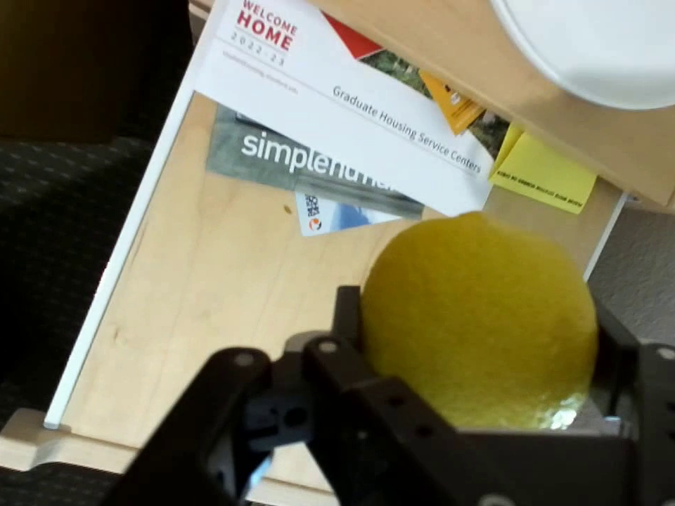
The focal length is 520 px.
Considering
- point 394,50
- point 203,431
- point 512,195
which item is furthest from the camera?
point 512,195

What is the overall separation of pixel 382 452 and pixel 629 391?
2.82 inches

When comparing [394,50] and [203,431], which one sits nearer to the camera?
[203,431]

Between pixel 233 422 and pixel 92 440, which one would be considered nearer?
pixel 233 422

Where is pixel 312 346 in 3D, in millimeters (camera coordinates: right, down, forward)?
(-6, 22, 121)

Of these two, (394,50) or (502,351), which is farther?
(394,50)

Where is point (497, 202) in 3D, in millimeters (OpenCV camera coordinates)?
(124, -39, 392)

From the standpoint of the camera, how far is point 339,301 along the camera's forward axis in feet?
0.49

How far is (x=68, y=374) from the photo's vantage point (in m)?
0.34

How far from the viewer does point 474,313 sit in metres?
0.13

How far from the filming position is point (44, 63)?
42.4 centimetres

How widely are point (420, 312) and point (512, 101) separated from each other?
0.26 metres

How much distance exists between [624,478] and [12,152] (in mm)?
1086

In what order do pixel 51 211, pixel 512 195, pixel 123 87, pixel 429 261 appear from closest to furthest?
1. pixel 429 261
2. pixel 512 195
3. pixel 123 87
4. pixel 51 211

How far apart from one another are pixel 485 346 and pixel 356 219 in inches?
9.79

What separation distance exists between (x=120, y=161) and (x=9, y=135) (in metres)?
0.60

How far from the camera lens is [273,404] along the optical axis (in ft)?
0.37

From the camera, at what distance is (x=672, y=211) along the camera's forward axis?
0.39 metres

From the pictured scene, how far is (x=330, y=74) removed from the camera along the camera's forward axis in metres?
0.34

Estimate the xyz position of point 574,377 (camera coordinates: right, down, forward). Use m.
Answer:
(0.060, 0.031, 0.127)

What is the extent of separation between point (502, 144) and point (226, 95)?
196mm

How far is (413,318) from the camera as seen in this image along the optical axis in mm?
133

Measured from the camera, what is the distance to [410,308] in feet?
0.44
